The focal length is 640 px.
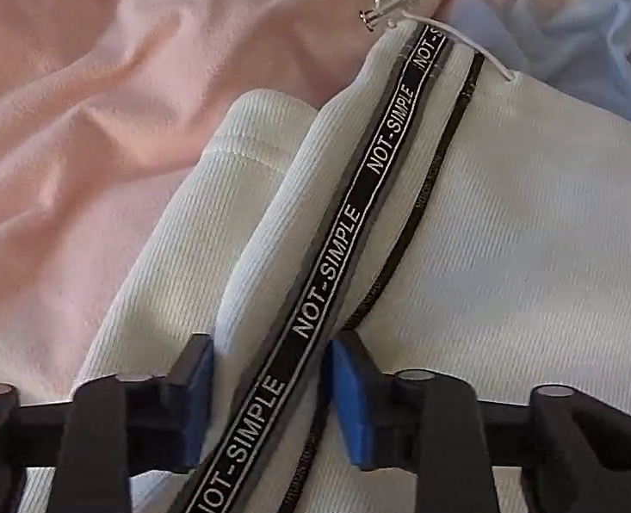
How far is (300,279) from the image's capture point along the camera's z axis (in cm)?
14.3

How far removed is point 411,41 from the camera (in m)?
0.185

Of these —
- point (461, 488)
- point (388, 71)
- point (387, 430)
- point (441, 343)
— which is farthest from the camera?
point (388, 71)

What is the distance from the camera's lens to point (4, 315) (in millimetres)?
166

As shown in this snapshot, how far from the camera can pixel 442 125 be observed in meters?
0.177

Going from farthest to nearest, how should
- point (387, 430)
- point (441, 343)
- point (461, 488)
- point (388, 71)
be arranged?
point (388, 71)
point (441, 343)
point (387, 430)
point (461, 488)

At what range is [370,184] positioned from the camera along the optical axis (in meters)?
0.163

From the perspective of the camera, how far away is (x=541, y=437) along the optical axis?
0.289 ft

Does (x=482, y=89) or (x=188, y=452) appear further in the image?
(x=482, y=89)

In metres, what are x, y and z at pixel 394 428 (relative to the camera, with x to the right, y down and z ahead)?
(0.013, 0.028, 0.102)

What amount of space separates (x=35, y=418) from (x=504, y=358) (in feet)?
0.342

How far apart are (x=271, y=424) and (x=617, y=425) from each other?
0.069m

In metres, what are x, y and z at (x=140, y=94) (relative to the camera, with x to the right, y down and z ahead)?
(-0.056, -0.051, 0.195)

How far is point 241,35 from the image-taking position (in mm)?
204

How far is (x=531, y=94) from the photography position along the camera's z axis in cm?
18.5

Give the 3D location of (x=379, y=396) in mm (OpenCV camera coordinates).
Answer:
(11, 24, 106)

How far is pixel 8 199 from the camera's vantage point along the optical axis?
0.181 m

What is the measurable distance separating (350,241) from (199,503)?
0.071 metres

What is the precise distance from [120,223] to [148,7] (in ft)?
0.274

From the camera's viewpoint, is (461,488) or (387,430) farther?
(387,430)

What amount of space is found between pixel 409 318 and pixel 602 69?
15.0 cm

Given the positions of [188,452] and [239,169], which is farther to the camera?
[239,169]

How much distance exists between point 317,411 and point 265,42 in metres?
0.129
